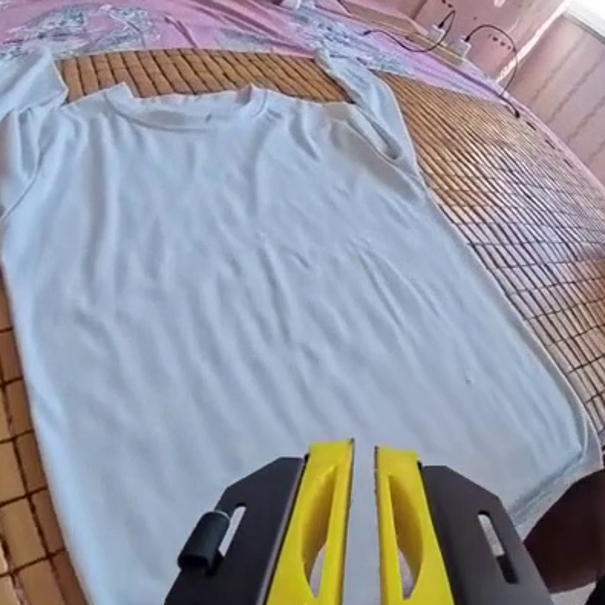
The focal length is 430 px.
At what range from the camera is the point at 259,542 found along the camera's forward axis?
78 millimetres

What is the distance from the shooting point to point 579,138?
1594 mm

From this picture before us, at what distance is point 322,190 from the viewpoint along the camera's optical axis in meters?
0.515

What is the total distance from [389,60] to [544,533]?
3.627 feet

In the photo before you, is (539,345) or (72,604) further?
(539,345)

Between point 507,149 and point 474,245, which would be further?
point 507,149

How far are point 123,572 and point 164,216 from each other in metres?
0.311

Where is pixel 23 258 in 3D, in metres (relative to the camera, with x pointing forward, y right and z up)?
(0.337, -0.234, 0.052)

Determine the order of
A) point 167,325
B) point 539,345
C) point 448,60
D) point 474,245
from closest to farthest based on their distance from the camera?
1. point 167,325
2. point 539,345
3. point 474,245
4. point 448,60

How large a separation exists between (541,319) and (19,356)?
21.61 inches

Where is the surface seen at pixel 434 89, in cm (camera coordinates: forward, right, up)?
(99.3, 29.1, 53.5)

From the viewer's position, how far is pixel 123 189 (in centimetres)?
42.7

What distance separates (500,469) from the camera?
12.82 inches

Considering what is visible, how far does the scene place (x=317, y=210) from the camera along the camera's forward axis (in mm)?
483

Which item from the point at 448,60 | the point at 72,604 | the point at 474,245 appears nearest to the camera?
the point at 72,604

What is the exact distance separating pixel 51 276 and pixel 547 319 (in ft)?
1.786

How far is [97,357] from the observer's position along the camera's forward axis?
0.972 feet

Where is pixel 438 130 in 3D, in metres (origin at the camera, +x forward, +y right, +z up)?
(0.797, 0.243, 0.341)

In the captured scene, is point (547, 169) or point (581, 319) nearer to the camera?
point (581, 319)

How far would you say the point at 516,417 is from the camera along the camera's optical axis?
37.0 cm

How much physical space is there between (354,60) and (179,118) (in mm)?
570

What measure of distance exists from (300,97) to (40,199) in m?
0.447

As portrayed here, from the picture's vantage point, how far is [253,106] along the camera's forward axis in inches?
23.68
